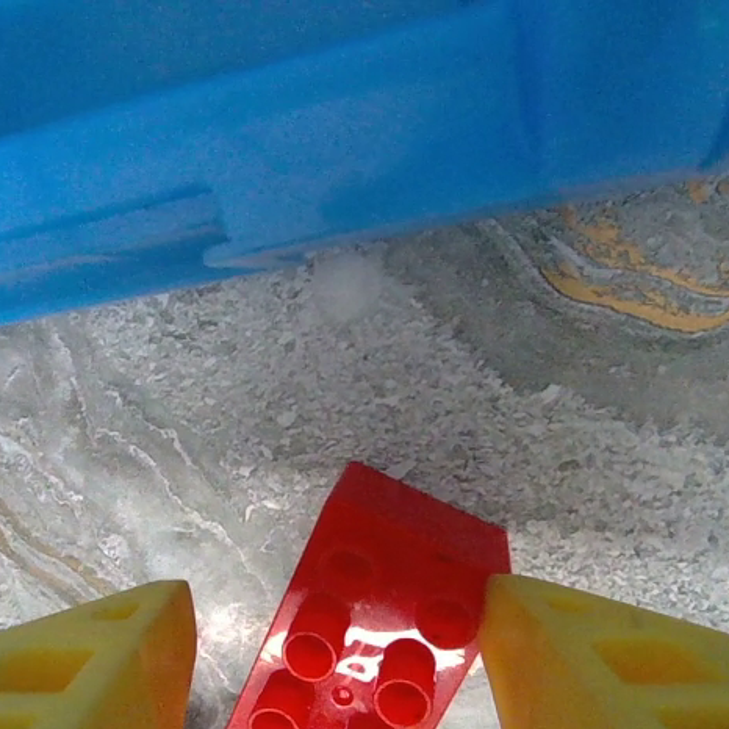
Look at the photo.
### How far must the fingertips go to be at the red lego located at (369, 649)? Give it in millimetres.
11 millimetres.

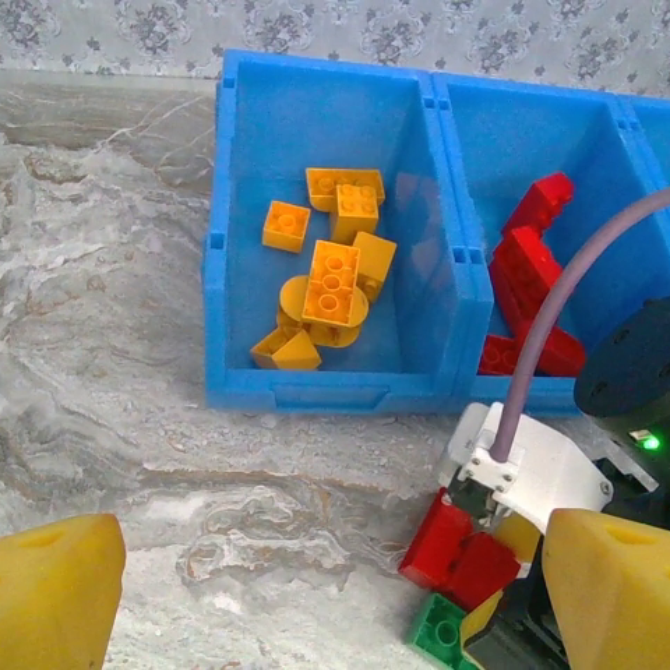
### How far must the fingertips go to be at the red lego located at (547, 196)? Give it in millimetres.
405 millimetres.

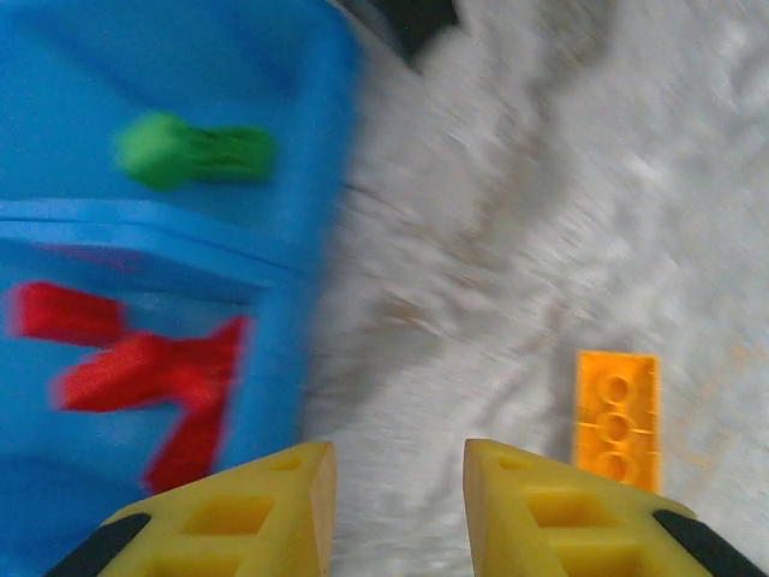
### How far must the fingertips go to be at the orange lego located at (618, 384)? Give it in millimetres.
150 millimetres.

